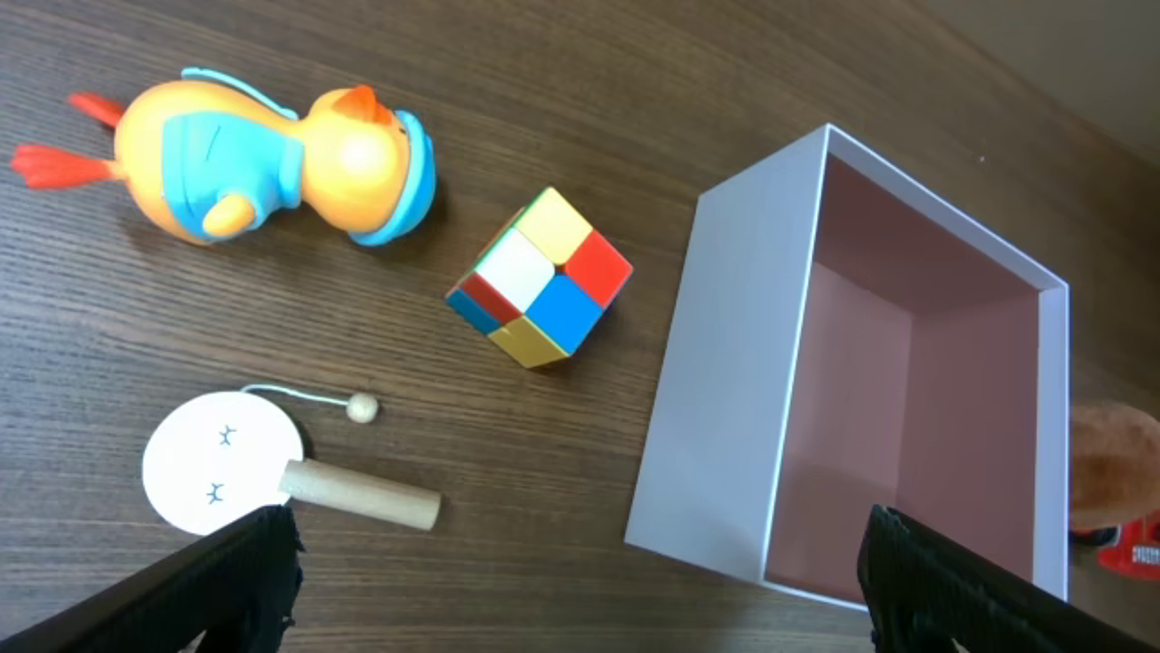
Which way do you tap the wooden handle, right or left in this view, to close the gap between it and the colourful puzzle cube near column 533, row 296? right
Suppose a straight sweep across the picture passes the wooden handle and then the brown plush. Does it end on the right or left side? right
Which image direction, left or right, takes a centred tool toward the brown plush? right
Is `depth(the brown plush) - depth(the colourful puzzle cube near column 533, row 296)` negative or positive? positive
